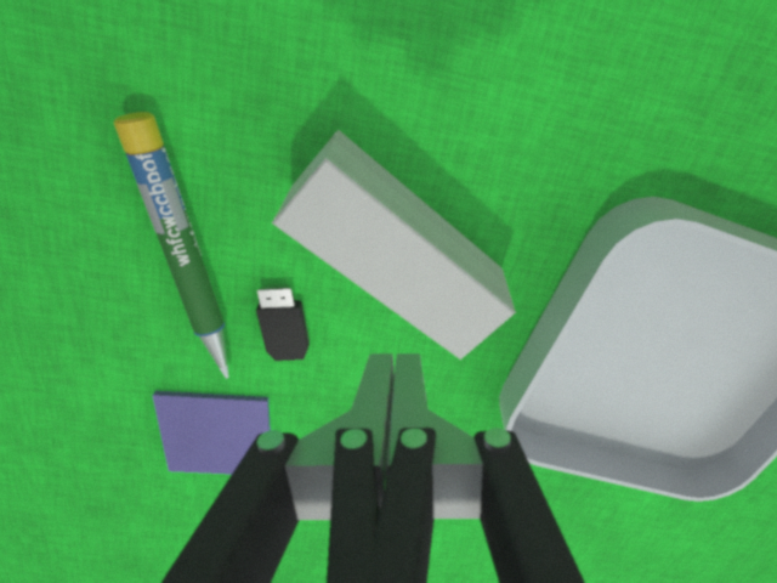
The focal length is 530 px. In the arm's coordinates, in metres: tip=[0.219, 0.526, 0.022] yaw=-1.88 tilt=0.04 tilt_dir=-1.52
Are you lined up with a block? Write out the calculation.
Block: pixel (395, 247)
Spot straight below the gripper: (401, 244)
Gap right in the image ≈ -0.002 m
Gap up in the image ≈ -0.001 m
Image right, in the arm's axes = (cos(yaw), sin(yaw)) = (cos(-1.88), sin(-1.88)) = (-0.304, -0.953)
Image up, in the arm's axes = (-sin(yaw), cos(yaw)) = (0.953, -0.304)
Move = gap right · image right + gap up · image up = -0.002 · (-0.304, -0.953) + (-0.001) · (0.953, -0.304) = (0.000, 0.002) m
Goal = tip + move = (0.219, 0.526) + (0.000, 0.002) = (0.219, 0.528) m
Length of the move = √(0.000² + 0.002²) = 0.002 m
Lined up (within 0.02 m)? 0.002 < 0.02, so yes
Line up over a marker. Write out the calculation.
Marker: pixel (173, 228)
Spot straight below the gripper: (401, 244)
Gap right in the image ≈ -0.088 m
Gap up in the image ≈ -0.002 m
Image right, in the arm's axes = (cos(yaw), sin(yaw)) = (cos(-1.88), sin(-1.88)) = (-0.304, -0.953)
Image up, in the arm's axes = (-sin(yaw), cos(yaw)) = (0.953, -0.304)
Move = gap right · image right + gap up · image up = -0.088 · (-0.304, -0.953) + (-0.002) · (0.953, -0.304) = (0.025, 0.084) m
Goal = tip + move = (0.219, 0.526) + (0.025, 0.084) = (0.244, 0.610) m
Length of the move = √(0.025² + 0.084²) = 0.088 m
Lined up before moving (within 0.02 m)? 0.088 ≥ 0.02, so no
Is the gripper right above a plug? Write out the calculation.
Plug: pixel (282, 323)
Spot straight below the gripper: (401, 244)
Gap right in the image ≈ -0.055 m
Gap up in the image ≈ -0.051 m
Image right, in the arm's axes = (cos(yaw), sin(yaw)) = (cos(-1.88), sin(-1.88)) = (-0.304, -0.953)
Image up, in the arm's axes = (-sin(yaw), cos(yaw)) = (0.953, -0.304)
Move = gap right · image right + gap up · image up = -0.055 · (-0.304, -0.953) + (-0.051) · (0.953, -0.304) = (-0.032, 0.068) m
Goal = tip + move = (0.219, 0.526) + (-0.032, 0.068) = (0.187, 0.594) m
Length of the move = √((-0.032)² + 0.068²) = 0.075 m
Lined up (within 0.02 m)? 0.075 ≥ 0.02, so no
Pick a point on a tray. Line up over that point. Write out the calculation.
Tray: pixel (687, 351)
Spot straight below the gripper: (401, 244)
Gap right in the image ≈ 0.135 m
Gap up in the image ≈ -0.079 m
Image right, in the arm's axes = (cos(yaw), sin(yaw)) = (cos(-1.88), sin(-1.88)) = (-0.304, -0.953)
Image up, in the arm's axes = (-sin(yaw), cos(yaw)) = (0.953, -0.304)
Move = gap right · image right + gap up · image up = 0.135 · (-0.304, -0.953) + (-0.079) · (0.953, -0.304) = (-0.116, -0.105) m
Goal = tip + move = (0.219, 0.526) + (-0.116, -0.105) = (0.103, 0.421) m
Length of the move = √((-0.116)² + (-0.105)²) = 0.156 m
Lined up before moving (within 0.02 m)? 0.156 ≥ 0.02, so no
